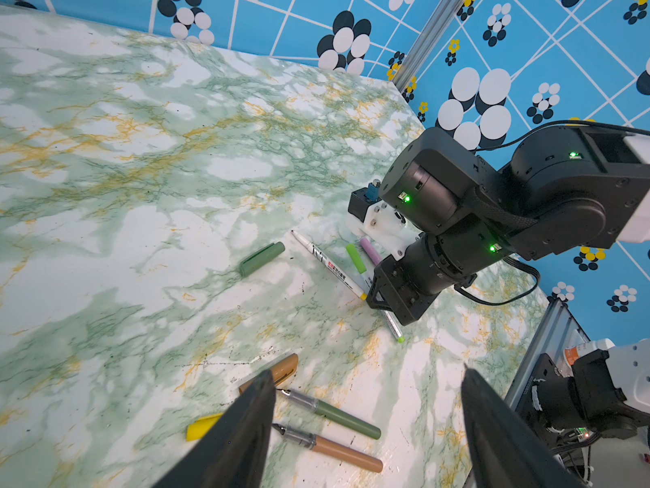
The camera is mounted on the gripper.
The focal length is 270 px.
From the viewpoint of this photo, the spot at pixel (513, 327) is 483 mm away.
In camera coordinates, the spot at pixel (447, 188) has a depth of 197 mm.
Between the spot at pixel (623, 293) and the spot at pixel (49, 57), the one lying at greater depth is the spot at pixel (623, 293).
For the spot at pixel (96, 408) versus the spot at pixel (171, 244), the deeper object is the spot at pixel (171, 244).
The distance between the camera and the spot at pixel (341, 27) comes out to 588 mm.
